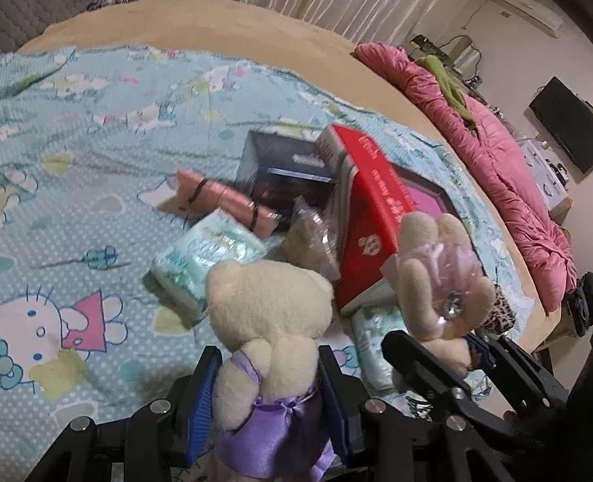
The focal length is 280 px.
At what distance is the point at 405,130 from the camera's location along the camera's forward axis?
2.178 feet

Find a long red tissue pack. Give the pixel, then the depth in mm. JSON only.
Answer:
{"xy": [376, 210], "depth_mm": 220}

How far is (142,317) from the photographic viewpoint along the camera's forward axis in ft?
0.548

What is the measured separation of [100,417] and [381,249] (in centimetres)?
23.3

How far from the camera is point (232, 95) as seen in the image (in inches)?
15.86

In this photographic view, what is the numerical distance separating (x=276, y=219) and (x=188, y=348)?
0.403 feet

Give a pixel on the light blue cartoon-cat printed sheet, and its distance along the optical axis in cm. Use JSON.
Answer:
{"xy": [46, 238], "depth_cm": 15.7}

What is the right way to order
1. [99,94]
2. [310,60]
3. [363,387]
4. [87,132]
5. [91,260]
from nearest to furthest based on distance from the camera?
[363,387]
[91,260]
[87,132]
[99,94]
[310,60]

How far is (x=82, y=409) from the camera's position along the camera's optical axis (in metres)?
0.112

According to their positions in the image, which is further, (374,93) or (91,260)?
(374,93)

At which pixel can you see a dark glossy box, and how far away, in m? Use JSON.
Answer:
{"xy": [286, 170], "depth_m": 0.233}

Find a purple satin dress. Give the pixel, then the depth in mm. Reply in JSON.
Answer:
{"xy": [275, 437], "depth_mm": 81}

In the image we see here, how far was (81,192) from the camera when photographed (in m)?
0.196

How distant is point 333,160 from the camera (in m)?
0.265

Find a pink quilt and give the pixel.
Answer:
(498, 156)

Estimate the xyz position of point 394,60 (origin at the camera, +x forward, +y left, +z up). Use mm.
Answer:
(944, -424, 774)

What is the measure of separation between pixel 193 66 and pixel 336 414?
21.35 inches

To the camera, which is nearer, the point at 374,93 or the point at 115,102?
the point at 115,102

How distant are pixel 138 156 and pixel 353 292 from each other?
0.252m

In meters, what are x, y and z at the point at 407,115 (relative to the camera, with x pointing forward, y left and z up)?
(0.799, -0.369, 0.423)

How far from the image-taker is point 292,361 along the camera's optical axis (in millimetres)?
94

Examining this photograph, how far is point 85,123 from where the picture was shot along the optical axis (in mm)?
242
